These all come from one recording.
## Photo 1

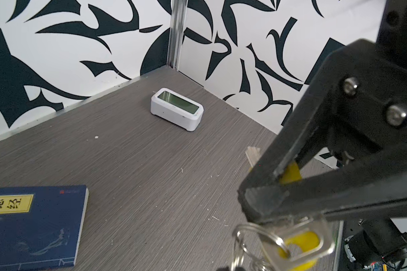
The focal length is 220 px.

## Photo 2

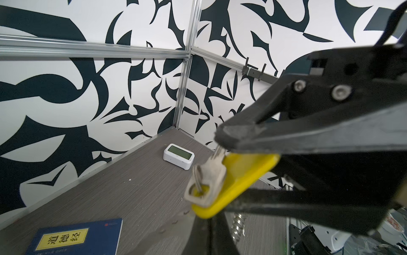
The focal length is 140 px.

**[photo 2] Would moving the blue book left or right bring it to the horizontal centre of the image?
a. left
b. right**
b. right

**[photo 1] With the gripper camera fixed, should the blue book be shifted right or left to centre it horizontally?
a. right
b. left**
a. right

